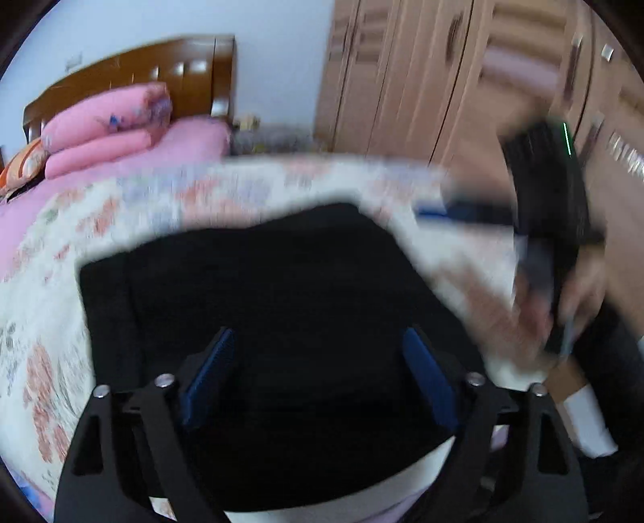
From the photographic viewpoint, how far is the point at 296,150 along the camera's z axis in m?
1.325

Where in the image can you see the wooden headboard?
[161,68]

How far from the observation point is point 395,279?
0.224 meters

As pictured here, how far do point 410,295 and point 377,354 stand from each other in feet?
0.232

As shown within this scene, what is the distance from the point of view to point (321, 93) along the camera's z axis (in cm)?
137.8

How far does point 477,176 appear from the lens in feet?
1.764

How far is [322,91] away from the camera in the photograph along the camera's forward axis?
1.372 meters

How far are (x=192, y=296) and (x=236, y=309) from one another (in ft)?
0.126

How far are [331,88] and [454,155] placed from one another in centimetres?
106.0

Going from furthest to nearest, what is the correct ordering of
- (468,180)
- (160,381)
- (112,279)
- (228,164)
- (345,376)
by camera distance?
(468,180), (228,164), (112,279), (345,376), (160,381)

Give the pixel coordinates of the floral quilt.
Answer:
[60,322]

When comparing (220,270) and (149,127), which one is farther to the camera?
(149,127)

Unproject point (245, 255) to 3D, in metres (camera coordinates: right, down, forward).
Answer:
(-0.069, -0.009, 0.220)

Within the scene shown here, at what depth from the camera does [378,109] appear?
2.895 ft

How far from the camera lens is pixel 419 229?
383 millimetres

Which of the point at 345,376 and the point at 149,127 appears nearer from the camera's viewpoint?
the point at 345,376

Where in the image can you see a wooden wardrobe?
(442, 60)

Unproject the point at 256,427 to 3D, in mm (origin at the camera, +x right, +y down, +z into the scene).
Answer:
(-38, 96, 120)

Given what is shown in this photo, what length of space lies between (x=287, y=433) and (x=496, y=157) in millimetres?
682

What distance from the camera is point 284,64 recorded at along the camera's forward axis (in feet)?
4.025
